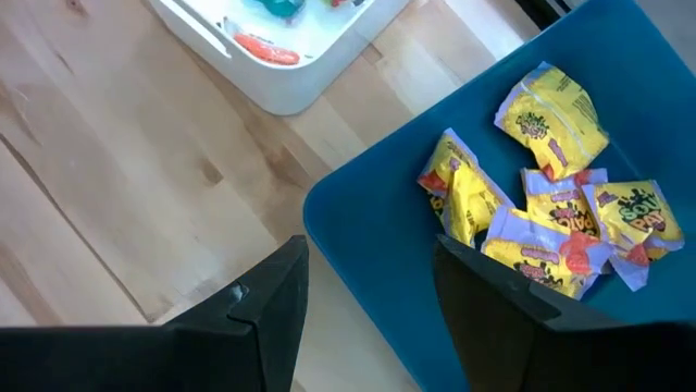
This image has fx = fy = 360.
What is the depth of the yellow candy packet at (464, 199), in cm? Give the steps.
Physical size ≈ 5.8 cm
Endpoints: (431, 157), (486, 227)
Size in pixels = √((486 - 431)² + (227 - 157)²) = 89 px
Depth = focal length · physical size / size in pixels = 360 · 5.8 / 89 = 23.5 cm
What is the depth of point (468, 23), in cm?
28.3
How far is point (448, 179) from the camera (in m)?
0.218
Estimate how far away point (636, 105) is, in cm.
25.4
